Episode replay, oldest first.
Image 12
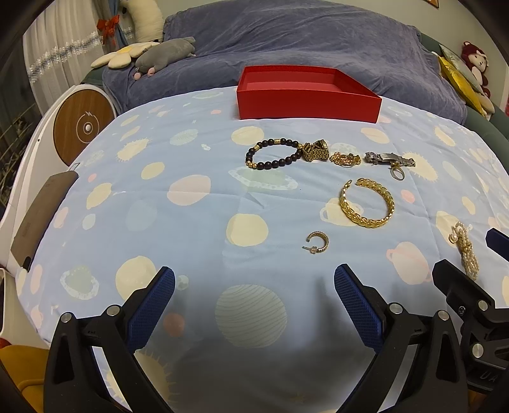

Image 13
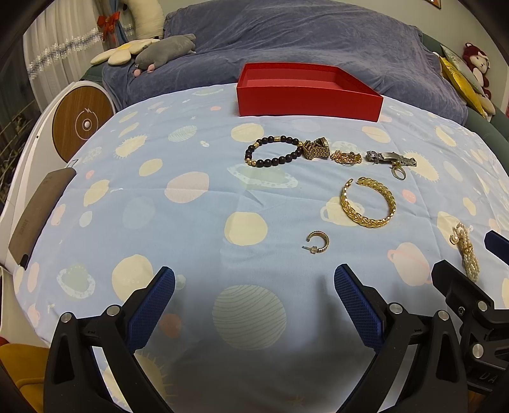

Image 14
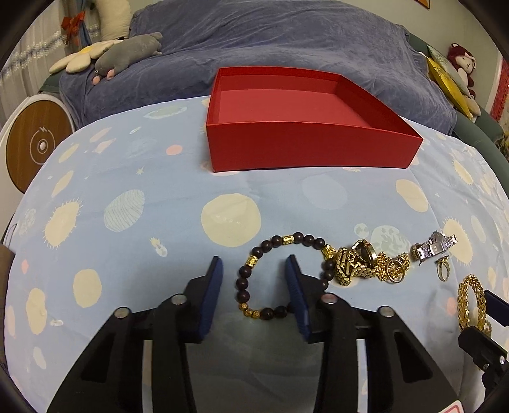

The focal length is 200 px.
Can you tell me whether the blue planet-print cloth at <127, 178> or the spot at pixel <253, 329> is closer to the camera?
The spot at pixel <253, 329>
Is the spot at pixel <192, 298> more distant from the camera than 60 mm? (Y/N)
Y
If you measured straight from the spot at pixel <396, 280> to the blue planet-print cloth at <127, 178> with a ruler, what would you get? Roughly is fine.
Roughly 265 mm
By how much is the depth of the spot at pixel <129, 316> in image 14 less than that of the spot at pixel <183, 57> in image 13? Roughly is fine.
798 mm
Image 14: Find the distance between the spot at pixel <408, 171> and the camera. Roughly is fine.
Roughly 194 mm
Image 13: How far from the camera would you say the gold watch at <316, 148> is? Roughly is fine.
Roughly 204 mm
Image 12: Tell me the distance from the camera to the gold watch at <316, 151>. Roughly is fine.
Roughly 209 mm
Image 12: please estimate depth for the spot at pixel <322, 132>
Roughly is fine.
Roughly 253 mm
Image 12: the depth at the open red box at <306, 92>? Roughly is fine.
Roughly 246 mm
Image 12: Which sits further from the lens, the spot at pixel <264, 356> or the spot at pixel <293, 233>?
The spot at pixel <293, 233>
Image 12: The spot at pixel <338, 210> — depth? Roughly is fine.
Roughly 168 mm
